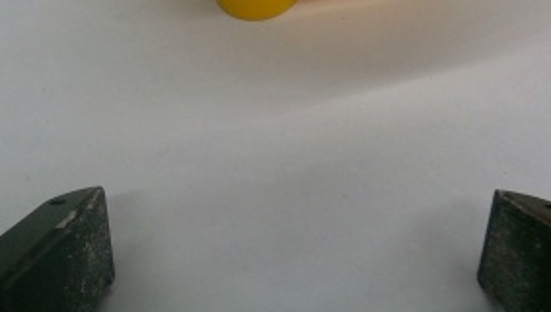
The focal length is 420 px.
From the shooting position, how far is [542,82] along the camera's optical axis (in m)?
0.13

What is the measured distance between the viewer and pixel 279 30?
0.14m

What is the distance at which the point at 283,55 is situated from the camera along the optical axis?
0.436ft

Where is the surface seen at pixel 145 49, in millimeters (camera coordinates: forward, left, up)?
(132, 41, 33)

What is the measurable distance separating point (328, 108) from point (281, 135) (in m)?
0.02

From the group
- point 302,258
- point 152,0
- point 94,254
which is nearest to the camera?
point 94,254

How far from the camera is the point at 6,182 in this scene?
4.17 inches

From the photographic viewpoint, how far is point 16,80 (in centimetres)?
12.3

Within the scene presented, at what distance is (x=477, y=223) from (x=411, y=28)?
0.07 meters

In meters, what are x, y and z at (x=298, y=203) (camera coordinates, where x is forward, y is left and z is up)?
(0.107, -0.006, -0.012)

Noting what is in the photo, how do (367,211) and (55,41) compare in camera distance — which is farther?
(55,41)

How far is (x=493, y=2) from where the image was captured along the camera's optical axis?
15.0cm

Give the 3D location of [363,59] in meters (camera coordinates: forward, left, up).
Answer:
(0.134, -0.027, 0.029)

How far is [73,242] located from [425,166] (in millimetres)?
87

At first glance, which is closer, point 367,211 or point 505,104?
point 367,211

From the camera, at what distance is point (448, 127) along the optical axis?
4.79 inches

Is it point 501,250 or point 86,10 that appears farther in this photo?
point 86,10

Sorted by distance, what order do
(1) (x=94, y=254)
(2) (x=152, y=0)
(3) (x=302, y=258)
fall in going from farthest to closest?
(2) (x=152, y=0)
(3) (x=302, y=258)
(1) (x=94, y=254)

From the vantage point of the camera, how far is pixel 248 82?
127 mm

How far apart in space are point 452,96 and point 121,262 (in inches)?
4.03

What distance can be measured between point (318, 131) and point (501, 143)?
0.05m

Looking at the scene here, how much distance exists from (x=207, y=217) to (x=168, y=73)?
0.05 metres

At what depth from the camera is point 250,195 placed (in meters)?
0.11
